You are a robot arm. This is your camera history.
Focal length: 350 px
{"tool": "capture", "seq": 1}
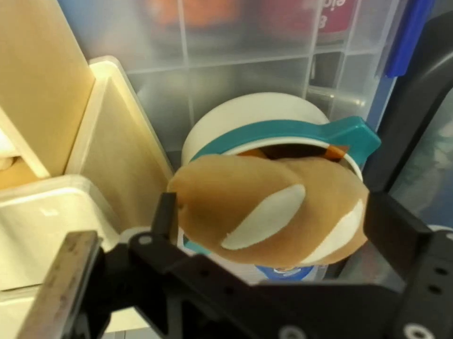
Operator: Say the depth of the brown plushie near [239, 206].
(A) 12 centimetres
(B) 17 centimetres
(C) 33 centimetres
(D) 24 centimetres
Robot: (B)
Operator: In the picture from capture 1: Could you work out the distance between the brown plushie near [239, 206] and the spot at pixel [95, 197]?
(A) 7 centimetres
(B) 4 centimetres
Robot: (A)
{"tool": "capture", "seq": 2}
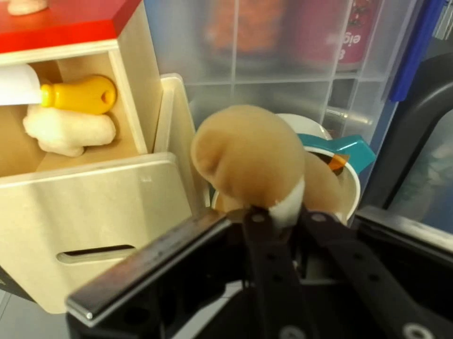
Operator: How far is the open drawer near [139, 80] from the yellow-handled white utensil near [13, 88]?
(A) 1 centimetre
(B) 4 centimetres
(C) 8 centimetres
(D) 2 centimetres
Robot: (C)
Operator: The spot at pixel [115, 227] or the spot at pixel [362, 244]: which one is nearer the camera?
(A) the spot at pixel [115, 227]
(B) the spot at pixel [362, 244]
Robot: (B)
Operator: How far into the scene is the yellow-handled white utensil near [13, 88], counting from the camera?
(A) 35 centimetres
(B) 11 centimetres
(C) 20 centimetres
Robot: (C)
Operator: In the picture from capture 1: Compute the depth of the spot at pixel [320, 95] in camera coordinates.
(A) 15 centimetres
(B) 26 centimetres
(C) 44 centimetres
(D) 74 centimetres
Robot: (B)
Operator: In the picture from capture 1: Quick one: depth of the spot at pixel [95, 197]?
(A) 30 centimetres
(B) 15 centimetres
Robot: (B)
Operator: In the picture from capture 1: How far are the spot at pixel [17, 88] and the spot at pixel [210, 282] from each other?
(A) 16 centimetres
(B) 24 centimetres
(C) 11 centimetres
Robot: (C)
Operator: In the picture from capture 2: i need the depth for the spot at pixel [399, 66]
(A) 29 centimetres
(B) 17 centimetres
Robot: (A)
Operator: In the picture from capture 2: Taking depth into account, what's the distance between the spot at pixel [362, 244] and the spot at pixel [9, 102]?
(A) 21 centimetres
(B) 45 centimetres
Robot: (A)
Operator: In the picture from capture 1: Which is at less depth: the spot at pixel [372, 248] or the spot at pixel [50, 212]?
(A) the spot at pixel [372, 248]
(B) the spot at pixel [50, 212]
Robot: (B)
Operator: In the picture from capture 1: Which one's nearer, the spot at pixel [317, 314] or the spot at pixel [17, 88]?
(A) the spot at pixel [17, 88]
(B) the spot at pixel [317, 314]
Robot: (B)
